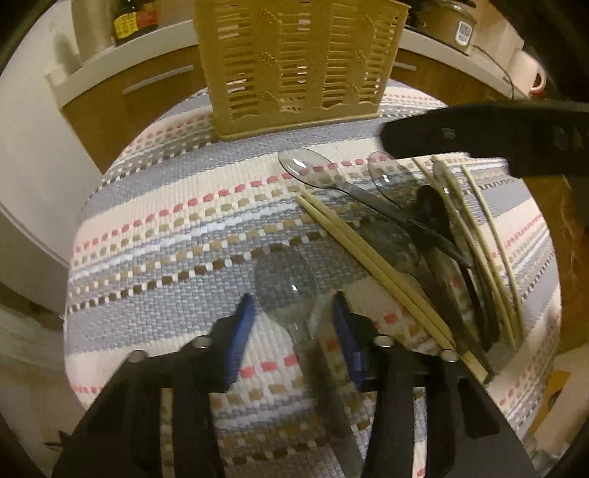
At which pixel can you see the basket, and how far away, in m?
(298, 62), 0.140 m

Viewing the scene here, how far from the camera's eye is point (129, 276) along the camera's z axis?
13.3cm

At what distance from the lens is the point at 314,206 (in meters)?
0.16

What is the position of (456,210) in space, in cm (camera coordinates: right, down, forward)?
(14.2, -3.0, 16.1)

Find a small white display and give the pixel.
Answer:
(464, 33)

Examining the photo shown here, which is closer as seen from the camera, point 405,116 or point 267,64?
point 267,64

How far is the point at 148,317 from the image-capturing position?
0.12 m

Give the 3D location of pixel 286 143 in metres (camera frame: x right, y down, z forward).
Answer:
(-0.007, -0.092, 0.193)

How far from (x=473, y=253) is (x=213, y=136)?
0.26 m

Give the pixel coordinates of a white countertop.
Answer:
(110, 61)

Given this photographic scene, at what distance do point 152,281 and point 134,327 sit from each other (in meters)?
0.04

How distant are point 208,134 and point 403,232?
20.1 cm

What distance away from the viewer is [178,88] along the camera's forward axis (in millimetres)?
303

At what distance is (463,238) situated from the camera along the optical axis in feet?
0.50

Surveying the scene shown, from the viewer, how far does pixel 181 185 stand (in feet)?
0.56

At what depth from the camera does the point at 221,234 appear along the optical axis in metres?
0.15

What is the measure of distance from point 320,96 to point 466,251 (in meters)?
0.19

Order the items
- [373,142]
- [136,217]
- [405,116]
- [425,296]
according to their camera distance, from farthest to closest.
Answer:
[405,116] > [373,142] > [136,217] > [425,296]

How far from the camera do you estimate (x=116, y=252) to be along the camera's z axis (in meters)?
0.14

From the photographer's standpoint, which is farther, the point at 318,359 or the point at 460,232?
the point at 460,232
